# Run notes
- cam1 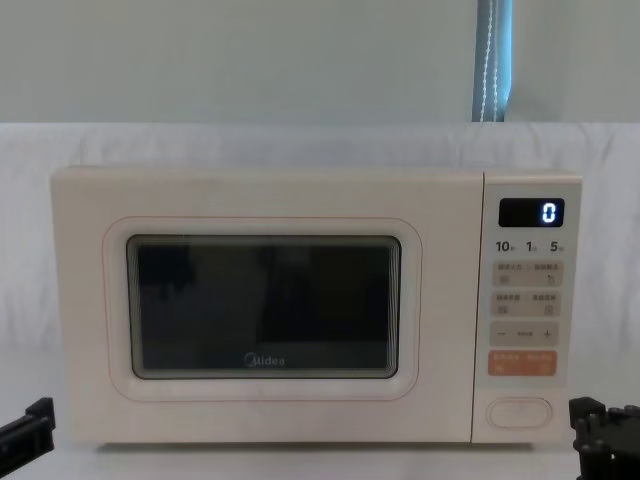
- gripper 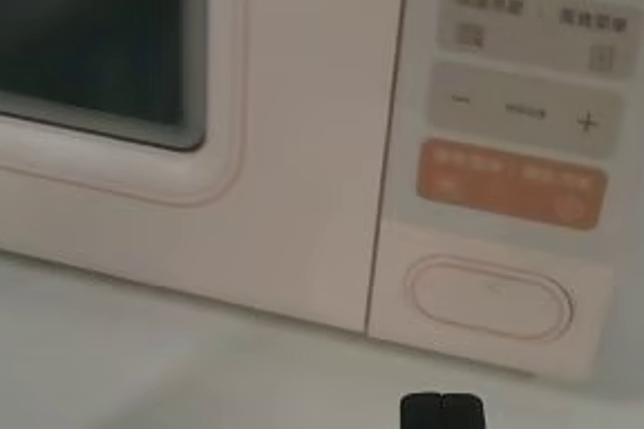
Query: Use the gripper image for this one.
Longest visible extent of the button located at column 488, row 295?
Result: 57 millimeters
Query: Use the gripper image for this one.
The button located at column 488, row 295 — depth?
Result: 299 millimeters
